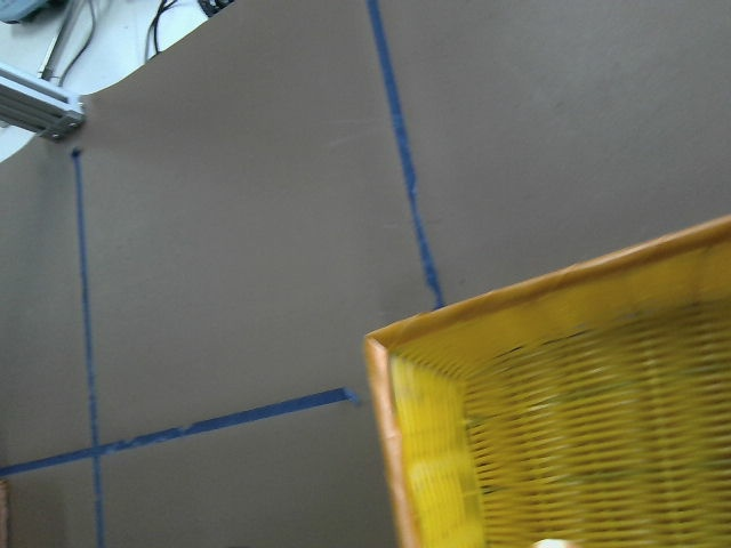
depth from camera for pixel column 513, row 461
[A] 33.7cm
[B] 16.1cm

[A]

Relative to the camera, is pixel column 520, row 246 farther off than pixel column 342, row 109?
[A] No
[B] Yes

[A]

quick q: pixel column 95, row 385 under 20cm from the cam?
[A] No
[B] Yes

[A]

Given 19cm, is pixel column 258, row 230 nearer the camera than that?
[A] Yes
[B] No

[B]

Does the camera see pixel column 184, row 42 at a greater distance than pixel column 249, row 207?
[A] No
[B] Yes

[B]

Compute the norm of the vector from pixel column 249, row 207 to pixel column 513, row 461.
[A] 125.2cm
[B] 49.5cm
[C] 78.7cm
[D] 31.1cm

[D]

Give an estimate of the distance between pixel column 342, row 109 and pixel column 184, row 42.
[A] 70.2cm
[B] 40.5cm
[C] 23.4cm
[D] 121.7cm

[C]

